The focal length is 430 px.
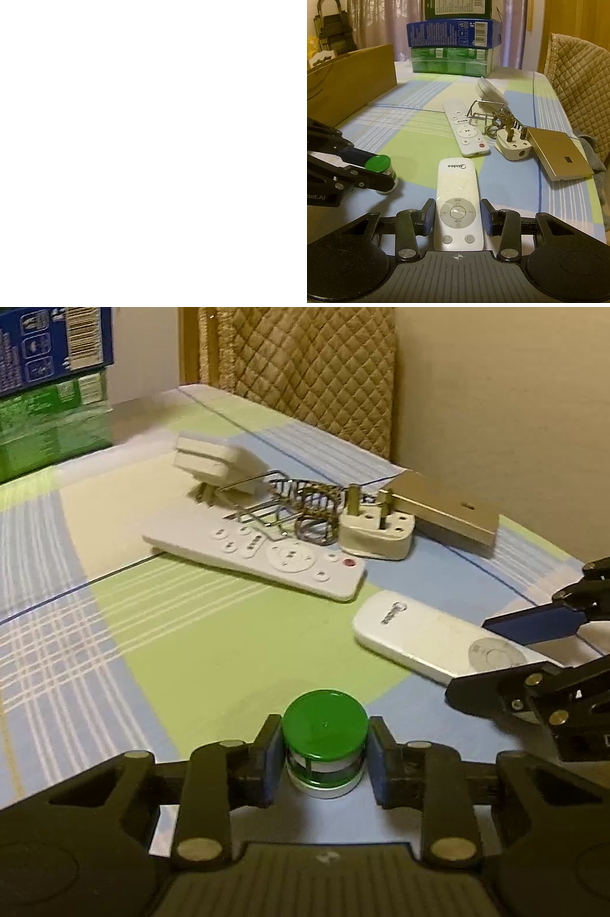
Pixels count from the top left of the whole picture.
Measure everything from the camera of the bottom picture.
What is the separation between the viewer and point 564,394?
61.4cm

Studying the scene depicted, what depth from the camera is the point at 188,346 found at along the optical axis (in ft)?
1.991

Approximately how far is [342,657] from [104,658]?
0.126m

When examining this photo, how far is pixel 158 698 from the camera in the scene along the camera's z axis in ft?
0.644

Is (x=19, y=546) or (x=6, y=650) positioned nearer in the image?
(x=6, y=650)

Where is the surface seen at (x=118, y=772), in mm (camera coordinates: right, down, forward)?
(-41, 35, 85)

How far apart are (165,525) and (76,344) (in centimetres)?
26.8

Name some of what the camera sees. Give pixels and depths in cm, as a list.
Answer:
- table (47, 622): 23.1 cm
- green-capped jar (324, 743): 13.5 cm

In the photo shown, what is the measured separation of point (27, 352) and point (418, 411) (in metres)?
0.811

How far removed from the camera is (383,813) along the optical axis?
0.512 ft

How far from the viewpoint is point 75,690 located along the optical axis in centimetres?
19.6

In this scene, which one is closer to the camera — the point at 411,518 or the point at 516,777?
the point at 516,777

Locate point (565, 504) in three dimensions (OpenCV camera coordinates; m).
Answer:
(0.497, -0.208, 0.710)

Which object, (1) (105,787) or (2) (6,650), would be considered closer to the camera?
(1) (105,787)

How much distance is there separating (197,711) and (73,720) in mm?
63

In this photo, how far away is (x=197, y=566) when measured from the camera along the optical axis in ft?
0.902

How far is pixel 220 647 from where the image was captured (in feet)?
0.730

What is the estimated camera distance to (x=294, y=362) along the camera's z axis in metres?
0.672
